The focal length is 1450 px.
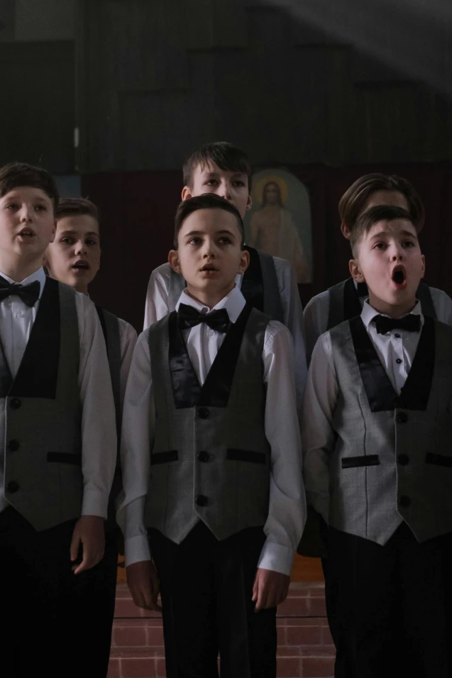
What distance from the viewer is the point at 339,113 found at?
14.5 meters

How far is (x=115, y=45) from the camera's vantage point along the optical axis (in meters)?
15.0

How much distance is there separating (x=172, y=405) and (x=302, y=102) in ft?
37.9

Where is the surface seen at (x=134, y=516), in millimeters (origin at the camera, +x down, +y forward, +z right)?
(408, 3378, -211)

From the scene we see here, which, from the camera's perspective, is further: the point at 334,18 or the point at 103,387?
the point at 334,18

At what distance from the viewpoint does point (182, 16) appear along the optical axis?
14859 mm

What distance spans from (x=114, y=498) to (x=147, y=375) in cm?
41

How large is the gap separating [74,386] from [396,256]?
2.66ft

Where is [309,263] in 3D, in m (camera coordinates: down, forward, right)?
(-0.74, 14.23, 0.82)

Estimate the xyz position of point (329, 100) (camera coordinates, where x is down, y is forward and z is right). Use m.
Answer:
(-2.41, 14.56, 1.05)

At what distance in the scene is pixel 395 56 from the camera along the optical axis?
14545 mm

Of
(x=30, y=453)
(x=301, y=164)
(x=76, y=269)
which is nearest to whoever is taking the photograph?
(x=30, y=453)

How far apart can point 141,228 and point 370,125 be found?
252 cm

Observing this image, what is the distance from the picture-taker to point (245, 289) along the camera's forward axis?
4150 mm

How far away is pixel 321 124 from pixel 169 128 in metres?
1.55

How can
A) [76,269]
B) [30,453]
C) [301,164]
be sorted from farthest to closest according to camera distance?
[301,164] > [76,269] > [30,453]

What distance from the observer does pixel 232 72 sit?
14.8m

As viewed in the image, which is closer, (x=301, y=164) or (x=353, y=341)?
(x=353, y=341)

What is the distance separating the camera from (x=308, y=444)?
346cm

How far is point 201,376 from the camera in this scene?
3.42 m

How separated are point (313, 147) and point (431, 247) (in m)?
1.55

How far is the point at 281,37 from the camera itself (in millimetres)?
14777

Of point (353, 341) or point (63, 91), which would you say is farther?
point (63, 91)
